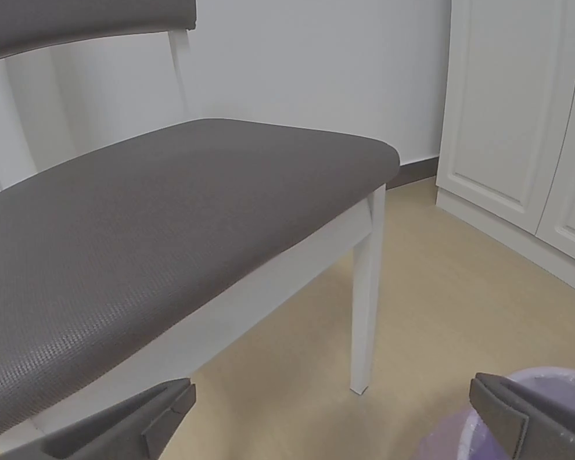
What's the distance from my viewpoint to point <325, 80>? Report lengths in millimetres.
~861mm

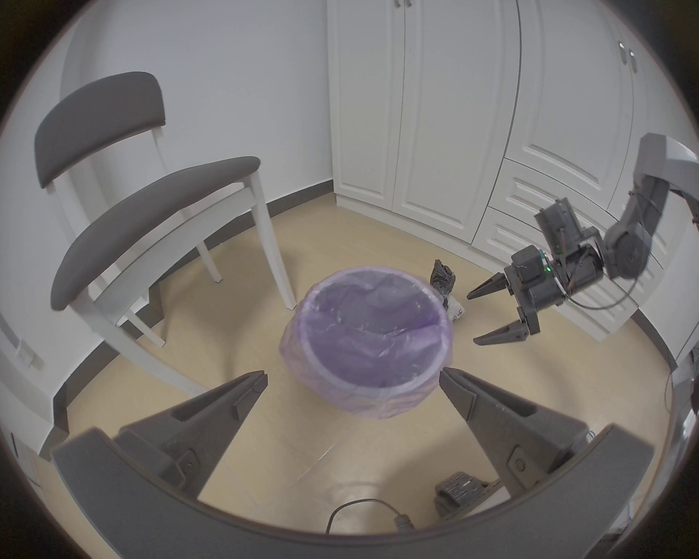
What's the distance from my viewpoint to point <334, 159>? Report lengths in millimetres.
~915mm

